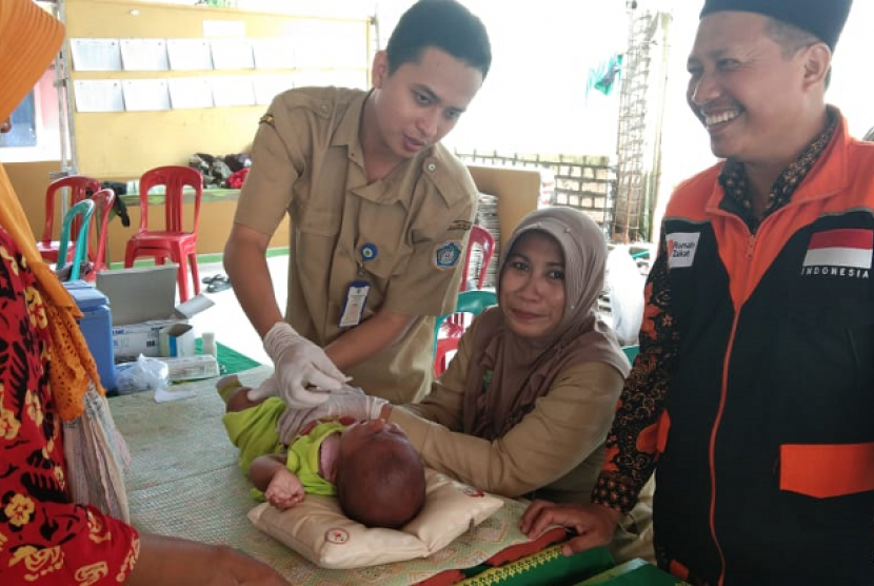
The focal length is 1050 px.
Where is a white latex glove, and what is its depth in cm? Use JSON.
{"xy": [330, 410], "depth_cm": 191.7}
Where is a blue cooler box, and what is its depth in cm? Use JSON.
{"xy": [96, 328], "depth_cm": 222.2}
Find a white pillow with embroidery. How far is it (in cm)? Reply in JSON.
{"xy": [377, 545], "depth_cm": 160.2}
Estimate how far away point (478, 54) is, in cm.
196.2
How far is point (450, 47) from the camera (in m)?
1.94
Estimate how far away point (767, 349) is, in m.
1.57
